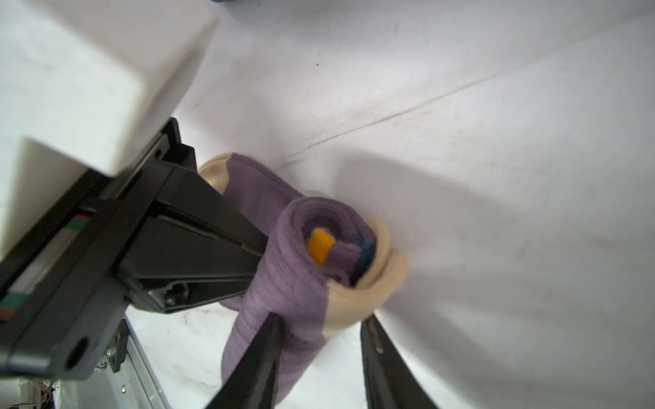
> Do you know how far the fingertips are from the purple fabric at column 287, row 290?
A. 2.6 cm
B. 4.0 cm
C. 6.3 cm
A. 2.6 cm
